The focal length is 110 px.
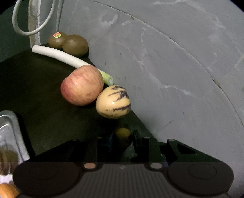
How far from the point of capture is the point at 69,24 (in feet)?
0.914

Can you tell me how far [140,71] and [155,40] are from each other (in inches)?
2.22

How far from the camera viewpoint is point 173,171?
5.2 centimetres

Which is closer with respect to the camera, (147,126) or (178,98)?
(178,98)

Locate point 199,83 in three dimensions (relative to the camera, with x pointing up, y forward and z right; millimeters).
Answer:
(26, 107, 89)

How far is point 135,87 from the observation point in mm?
189

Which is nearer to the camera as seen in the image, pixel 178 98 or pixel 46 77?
pixel 178 98

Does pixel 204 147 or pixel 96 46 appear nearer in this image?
pixel 204 147

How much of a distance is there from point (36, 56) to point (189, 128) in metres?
0.361

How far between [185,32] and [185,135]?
0.468 ft

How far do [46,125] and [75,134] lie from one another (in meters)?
0.051

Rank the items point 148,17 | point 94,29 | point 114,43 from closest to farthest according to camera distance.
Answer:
1. point 148,17
2. point 114,43
3. point 94,29

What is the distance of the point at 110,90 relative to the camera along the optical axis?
0.164 meters

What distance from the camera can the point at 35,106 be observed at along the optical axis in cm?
15.3

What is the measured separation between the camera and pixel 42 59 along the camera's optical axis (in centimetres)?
20.9

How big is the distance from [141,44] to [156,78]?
5.4cm

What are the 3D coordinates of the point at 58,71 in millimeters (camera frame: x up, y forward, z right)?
(74, 206, -139)

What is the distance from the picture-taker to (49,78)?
7.47 inches

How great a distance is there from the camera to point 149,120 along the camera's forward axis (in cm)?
19.7

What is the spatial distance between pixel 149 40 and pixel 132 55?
0.040m

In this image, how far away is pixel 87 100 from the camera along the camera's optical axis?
153 mm

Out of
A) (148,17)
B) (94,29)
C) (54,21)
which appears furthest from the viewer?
(54,21)

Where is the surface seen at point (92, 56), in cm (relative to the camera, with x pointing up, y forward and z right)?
(11.8, 24.9, -7.4)
